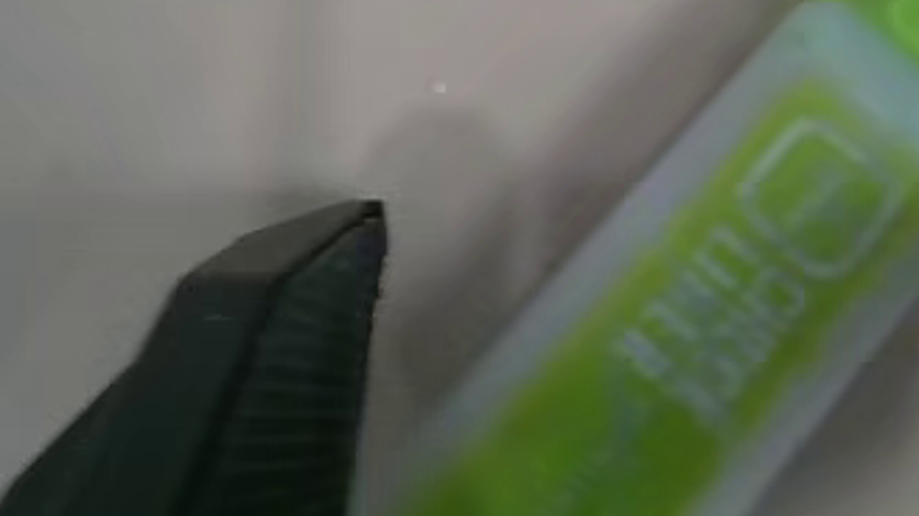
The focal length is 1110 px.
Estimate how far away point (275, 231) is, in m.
0.09
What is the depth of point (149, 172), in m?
0.11
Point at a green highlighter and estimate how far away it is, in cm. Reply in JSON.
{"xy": [752, 321], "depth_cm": 9.3}
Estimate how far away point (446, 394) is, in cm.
10.5
